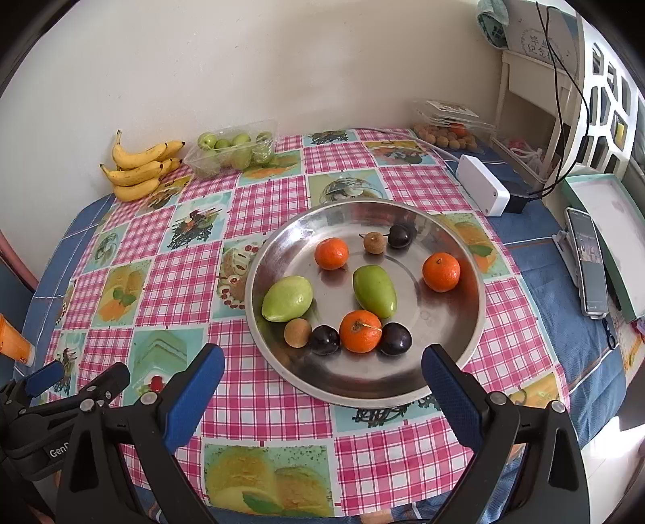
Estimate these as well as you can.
the white power box located at 482,184 depth (from camera) ... 29.9 centimetres
shallower of the steel bowl located at 464,258 and point 481,194 ... the steel bowl located at 464,258
distance from camera to point 330,83 ... 41.5 centimetres
point 291,360 distance from viewpoint ... 20.5 centimetres
lens-to-point 202,189 distance ... 40.8 centimetres
